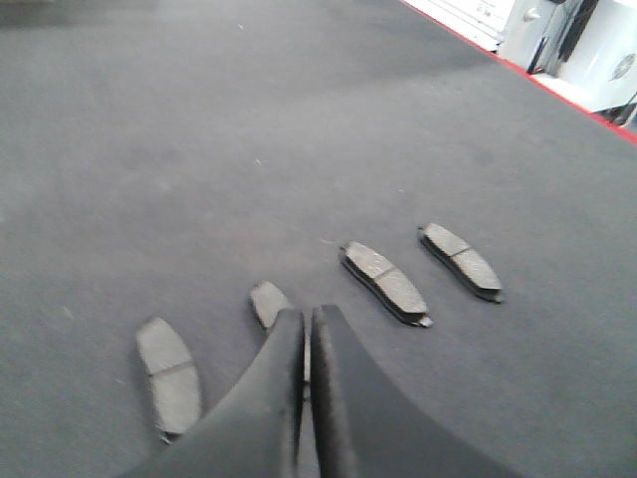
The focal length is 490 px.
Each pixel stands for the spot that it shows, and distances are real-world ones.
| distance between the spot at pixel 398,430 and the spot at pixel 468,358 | 399 millimetres |
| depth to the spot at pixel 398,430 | 71 millimetres |
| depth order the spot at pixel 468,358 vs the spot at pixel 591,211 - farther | The spot at pixel 591,211 |
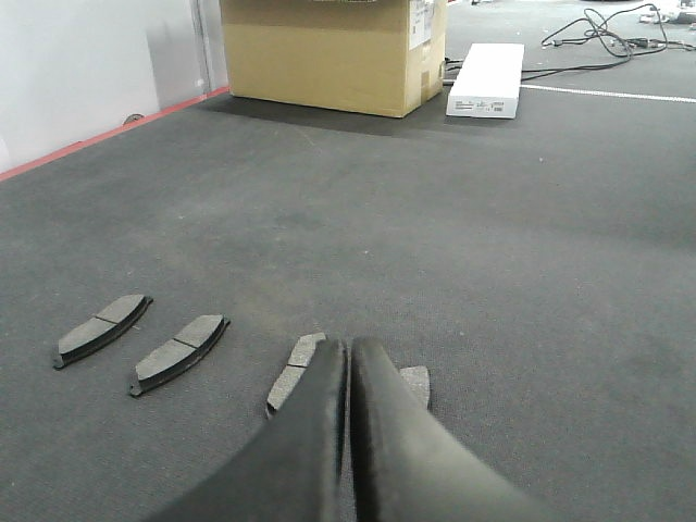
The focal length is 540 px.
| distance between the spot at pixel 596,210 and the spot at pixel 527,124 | 383 millimetres |
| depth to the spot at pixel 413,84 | 1137 millimetres |
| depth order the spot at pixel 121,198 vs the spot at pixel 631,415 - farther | The spot at pixel 121,198 |
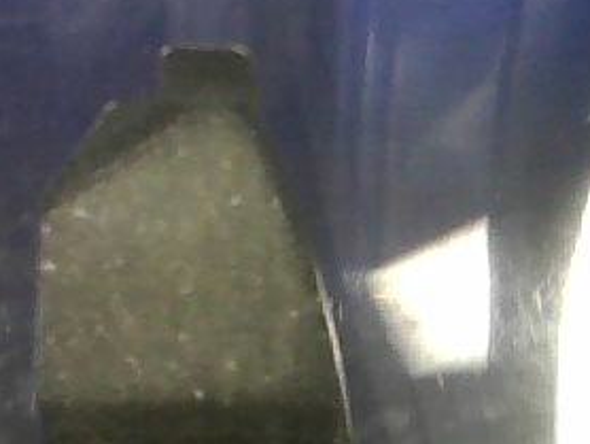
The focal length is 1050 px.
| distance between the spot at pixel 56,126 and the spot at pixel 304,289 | 275 millimetres |
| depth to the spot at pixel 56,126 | 372 millimetres |
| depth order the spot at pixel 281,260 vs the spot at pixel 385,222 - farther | The spot at pixel 385,222 |
